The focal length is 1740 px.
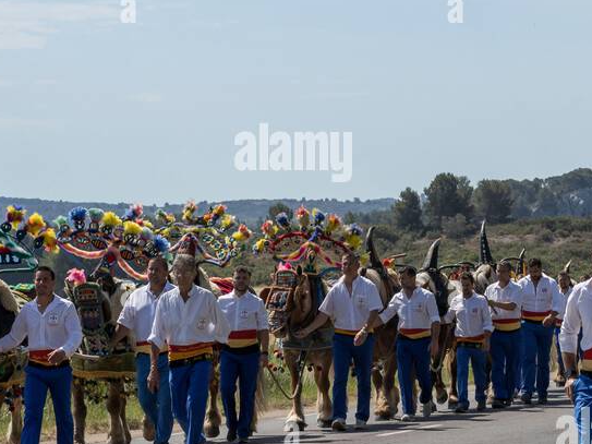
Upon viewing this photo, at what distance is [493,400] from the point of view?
26034mm

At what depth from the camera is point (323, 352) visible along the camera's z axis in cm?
2225

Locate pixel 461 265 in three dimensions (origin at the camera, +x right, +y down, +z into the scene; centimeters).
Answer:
(257, 67, 2690)

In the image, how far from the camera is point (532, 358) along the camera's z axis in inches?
1058

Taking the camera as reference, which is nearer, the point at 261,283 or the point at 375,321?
the point at 375,321

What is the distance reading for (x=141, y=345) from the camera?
18.9 metres

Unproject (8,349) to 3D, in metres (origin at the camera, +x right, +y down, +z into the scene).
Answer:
(-2.81, 1.24, 16.95)

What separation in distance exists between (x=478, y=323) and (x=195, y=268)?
27.6 ft

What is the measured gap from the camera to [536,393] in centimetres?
2866

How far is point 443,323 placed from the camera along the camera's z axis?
2571 cm

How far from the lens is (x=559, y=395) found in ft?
96.4

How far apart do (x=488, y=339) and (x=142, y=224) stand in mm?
6029

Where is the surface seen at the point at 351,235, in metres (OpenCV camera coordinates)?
(0.79, 0.19, 24.71)

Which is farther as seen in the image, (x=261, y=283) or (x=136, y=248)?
(x=261, y=283)

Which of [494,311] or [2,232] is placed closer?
[2,232]

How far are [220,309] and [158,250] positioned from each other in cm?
415

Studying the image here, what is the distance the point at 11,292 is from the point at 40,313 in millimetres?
1165

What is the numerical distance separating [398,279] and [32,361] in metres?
9.44

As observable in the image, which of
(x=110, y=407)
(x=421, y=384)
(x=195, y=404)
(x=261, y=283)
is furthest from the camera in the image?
(x=261, y=283)

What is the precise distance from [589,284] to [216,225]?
12.8 metres

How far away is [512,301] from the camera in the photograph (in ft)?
85.5

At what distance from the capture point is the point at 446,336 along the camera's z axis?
26.6m

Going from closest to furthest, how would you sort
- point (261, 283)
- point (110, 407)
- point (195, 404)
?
point (195, 404) → point (110, 407) → point (261, 283)
